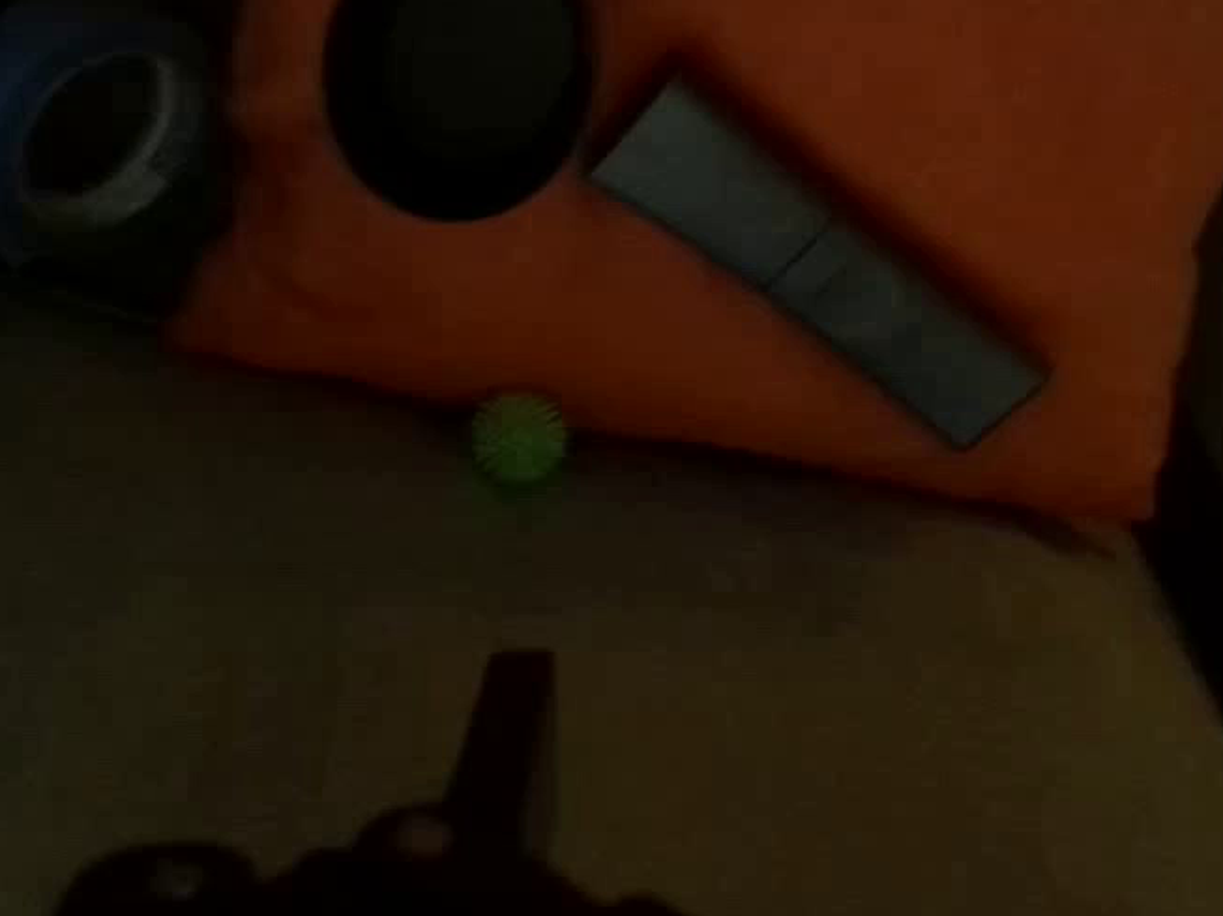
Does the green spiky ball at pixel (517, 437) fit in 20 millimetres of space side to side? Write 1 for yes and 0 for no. 0
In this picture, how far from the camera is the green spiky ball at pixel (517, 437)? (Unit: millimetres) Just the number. 545
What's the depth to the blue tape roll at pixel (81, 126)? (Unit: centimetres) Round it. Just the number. 55
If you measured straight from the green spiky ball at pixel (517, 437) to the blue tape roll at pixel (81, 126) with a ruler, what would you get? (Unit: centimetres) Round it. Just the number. 21
